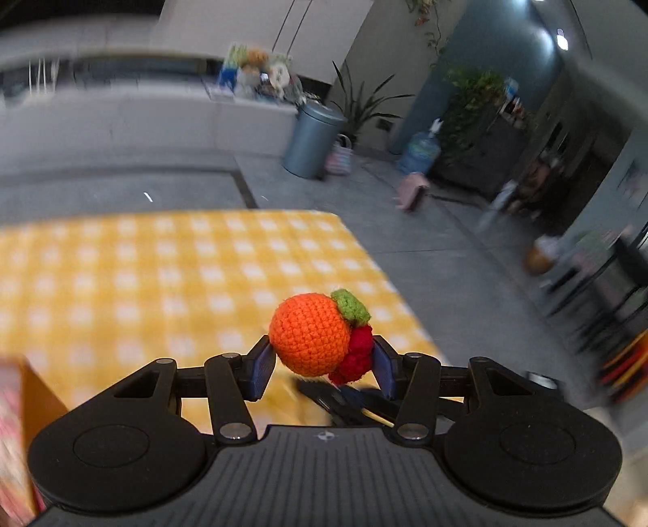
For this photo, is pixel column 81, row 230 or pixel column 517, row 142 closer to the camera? pixel column 81, row 230
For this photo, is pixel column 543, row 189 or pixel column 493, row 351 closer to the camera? pixel column 493, row 351
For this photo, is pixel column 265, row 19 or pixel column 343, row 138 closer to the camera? pixel column 265, row 19
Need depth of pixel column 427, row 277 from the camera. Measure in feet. 4.5 feet
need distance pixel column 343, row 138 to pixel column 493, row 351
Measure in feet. 4.7 feet
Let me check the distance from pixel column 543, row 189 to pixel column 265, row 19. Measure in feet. 15.2 feet
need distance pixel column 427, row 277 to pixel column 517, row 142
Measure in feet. 7.8 feet
